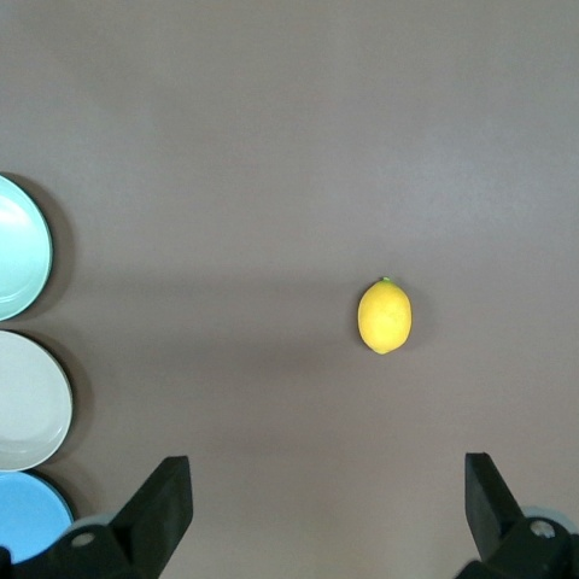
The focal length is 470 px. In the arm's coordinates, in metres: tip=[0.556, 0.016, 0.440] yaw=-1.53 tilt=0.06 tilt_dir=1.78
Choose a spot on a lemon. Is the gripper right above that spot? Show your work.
Lemon: pixel (385, 304)
Where the gripper would land: (369, 298)
Offset right in the image ≈ 0.020 m
Offset up in the image ≈ -0.007 m
Image right, in the arm's axes = (cos(yaw), sin(yaw)) = (cos(-1.53), sin(-1.53)) = (0.041, -0.999)
Image up, in the arm's axes = (-sin(yaw), cos(yaw)) = (0.999, 0.041)
Move = offset right × image right + offset up × image up = 0.020 × (0.041, -0.999) + (-0.007) × (0.999, 0.041) = (-0.006, -0.020) m
Goal = tip + move = (0.556, 0.016) + (-0.006, -0.020) = (0.550, -0.004) m
Distance to move = √((-0.006)² + (-0.020)²) = 0.021 m
Lined up (within 0.02 m)? 0.021 ≥ 0.02, so no
